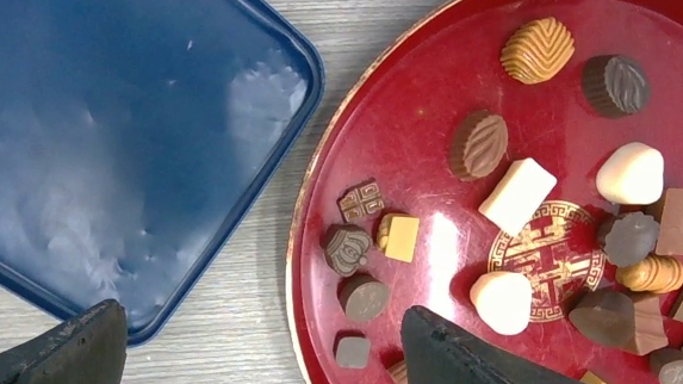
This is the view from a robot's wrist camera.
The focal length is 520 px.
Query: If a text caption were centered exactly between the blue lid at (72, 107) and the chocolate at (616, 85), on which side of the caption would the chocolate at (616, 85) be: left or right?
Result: Right
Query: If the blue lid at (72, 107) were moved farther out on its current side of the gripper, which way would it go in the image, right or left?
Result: Left
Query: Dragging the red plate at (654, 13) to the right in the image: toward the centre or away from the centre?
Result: Away from the centre
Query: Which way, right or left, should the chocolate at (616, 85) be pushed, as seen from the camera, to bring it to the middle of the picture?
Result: Left
